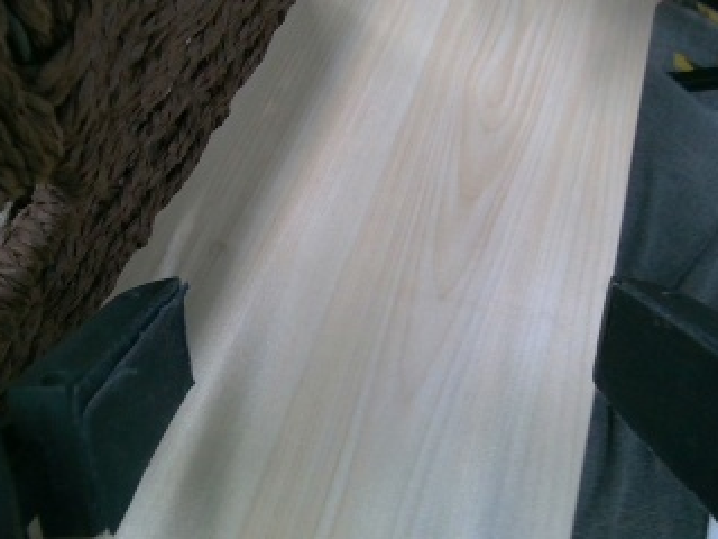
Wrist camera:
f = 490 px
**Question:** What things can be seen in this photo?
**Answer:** A wooden surface, a woven basket, grey cloth and two dark gripper fingers

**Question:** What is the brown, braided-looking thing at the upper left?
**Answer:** It looks like the side of a woven basket.

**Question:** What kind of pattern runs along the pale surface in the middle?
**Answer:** Wood grain

**Question:** The woven basket wall at (3, 169) is how far from the camera, in cm? Answer in a sentence.
**Answer:** The woven basket wall at (3, 169) sits 6.6 cm from the camera.

**Question:** The surface at (265, 461) closer than the surface at (611, 268)?
**Answer:** Yes

